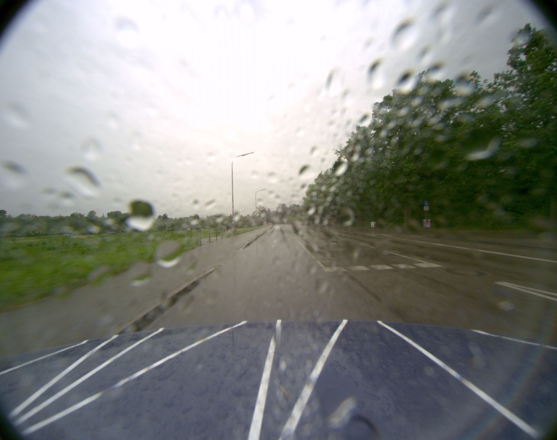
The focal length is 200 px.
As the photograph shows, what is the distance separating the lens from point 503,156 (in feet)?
51.8

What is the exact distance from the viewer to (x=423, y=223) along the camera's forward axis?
980 inches

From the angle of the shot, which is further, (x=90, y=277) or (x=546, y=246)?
(x=546, y=246)

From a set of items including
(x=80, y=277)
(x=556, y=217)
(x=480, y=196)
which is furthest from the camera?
(x=480, y=196)

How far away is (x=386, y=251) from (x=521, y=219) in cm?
1601

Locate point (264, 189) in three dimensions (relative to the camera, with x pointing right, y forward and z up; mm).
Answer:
(-3386, 43941, 7325)

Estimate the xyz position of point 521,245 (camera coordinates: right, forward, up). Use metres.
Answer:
(11.11, 8.99, -1.08)

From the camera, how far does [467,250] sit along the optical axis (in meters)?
9.09

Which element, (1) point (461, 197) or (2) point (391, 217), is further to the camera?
(2) point (391, 217)

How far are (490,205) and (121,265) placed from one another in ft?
92.9

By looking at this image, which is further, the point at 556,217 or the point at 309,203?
the point at 309,203

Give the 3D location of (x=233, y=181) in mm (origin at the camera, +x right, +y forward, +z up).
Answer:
(-4999, 20960, 4338)

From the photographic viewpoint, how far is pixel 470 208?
66.3 feet

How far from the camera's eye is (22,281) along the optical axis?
4.39 metres

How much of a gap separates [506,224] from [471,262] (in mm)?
4629

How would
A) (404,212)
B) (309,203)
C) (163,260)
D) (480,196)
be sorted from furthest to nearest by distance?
(309,203)
(404,212)
(480,196)
(163,260)

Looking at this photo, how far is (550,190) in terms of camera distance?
14.5 m

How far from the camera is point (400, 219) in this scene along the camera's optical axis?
2937 cm

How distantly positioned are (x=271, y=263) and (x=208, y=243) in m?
7.59

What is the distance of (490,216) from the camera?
17709 millimetres

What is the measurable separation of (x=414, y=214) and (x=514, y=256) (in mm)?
22720

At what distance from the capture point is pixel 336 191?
1480 inches

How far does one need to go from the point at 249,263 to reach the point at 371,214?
122 feet
